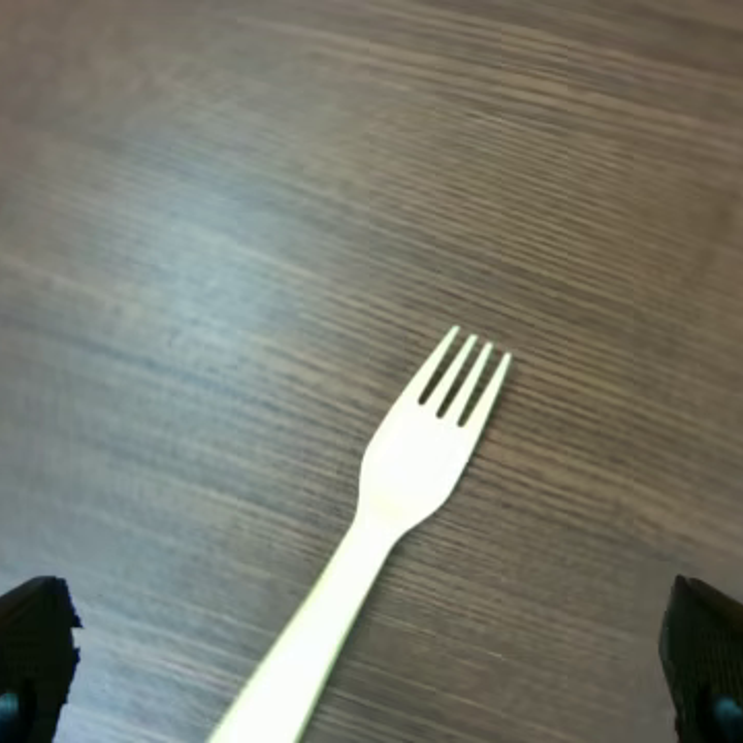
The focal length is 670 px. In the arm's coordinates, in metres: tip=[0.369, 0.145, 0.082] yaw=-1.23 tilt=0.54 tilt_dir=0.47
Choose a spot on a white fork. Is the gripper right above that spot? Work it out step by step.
White fork: pixel (422, 444)
Where the gripper would land: (392, 522)
Error right in the picture: about 0.008 m
Error up in the picture: about 0.022 m
Picture right, in the arm's axes = (cos(yaw), sin(yaw)) = (cos(-1.23), sin(-1.23)) = (0.334, -0.942)
Picture up, in the arm's axes = (-sin(yaw), cos(yaw)) = (0.942, 0.334)
Move = error right * picture right + error up * picture up = 0.008 * (0.334, -0.942) + 0.022 * (0.942, 0.334) = (0.023, 0.000) m
Target = tip + move = (0.369, 0.145) + (0.023, 0.000) = (0.392, 0.145) m
Distance to move = sqrt(0.023^2 + 0.000^2) = 0.023 m
Lined up (within 0.02 m)? 0.023 >= 0.02, so no
